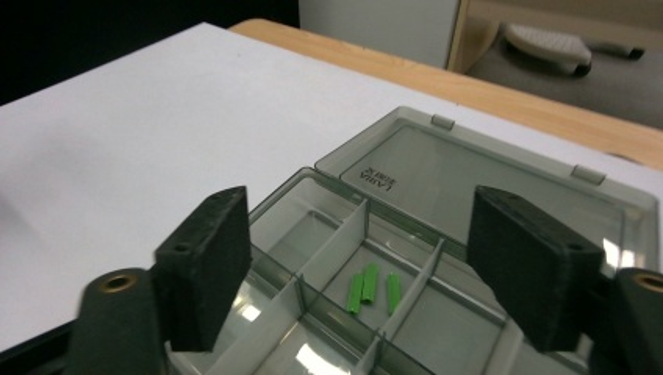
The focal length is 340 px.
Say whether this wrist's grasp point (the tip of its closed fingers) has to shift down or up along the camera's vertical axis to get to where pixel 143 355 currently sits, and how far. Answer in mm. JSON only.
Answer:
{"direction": "down", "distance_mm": 19}

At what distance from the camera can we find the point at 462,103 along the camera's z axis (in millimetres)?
374

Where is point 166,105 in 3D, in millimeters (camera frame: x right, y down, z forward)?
(-176, -88, 363)

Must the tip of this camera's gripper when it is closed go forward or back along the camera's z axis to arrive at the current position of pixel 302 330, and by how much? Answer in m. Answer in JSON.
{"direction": "forward", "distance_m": 0.078}

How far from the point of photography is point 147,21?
0.893 meters

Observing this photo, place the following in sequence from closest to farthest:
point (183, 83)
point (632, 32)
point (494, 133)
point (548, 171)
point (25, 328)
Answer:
point (25, 328), point (548, 171), point (494, 133), point (183, 83), point (632, 32)

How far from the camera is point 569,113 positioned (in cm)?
35.4

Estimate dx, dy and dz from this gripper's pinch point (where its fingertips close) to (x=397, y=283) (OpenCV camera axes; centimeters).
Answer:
(3.2, 5.2, 9.3)

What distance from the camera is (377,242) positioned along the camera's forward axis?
0.228 m

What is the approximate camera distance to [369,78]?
379mm

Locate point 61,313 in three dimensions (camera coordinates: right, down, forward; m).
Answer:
(-0.163, 0.077, 0.205)

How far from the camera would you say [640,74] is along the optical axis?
1.478m

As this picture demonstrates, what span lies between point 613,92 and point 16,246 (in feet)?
6.098

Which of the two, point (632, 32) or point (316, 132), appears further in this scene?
point (632, 32)

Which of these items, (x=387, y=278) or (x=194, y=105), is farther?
(x=194, y=105)

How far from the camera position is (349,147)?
0.859ft

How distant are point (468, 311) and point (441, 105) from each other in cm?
21.0

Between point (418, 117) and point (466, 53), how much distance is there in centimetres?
134.8

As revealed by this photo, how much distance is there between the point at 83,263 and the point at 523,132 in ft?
1.183

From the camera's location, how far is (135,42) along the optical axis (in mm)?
891

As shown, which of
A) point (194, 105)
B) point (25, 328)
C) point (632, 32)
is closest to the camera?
point (25, 328)

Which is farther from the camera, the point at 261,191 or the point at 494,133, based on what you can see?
the point at 494,133

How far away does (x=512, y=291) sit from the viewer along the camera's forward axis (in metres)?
0.089

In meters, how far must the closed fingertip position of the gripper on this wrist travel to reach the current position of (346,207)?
0.134

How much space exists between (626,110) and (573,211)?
148.9 cm

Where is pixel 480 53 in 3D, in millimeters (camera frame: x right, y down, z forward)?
(727, -647, 1640)

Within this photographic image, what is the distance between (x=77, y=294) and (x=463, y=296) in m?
0.239
